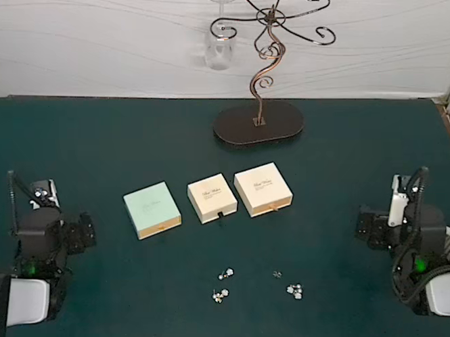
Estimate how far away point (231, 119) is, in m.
1.183
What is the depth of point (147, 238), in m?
0.974
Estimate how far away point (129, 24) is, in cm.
112.6
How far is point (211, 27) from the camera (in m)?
0.907
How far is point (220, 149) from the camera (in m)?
1.182
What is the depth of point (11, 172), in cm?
72.9
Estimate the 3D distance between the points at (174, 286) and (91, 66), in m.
0.596
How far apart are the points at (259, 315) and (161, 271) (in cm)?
22.6
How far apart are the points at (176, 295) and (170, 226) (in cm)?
13.2
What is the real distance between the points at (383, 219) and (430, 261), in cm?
13.4
